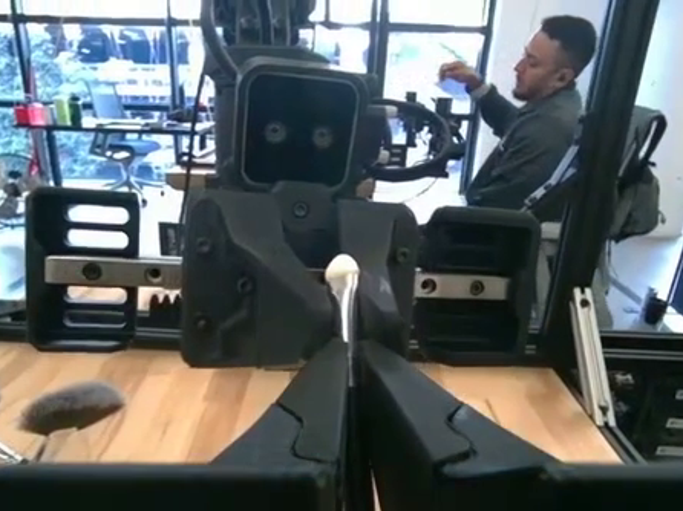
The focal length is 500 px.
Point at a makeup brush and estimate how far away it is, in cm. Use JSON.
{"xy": [81, 404], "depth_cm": 32.0}
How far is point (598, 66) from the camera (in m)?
0.49
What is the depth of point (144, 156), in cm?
428.0
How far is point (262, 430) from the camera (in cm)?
6.7
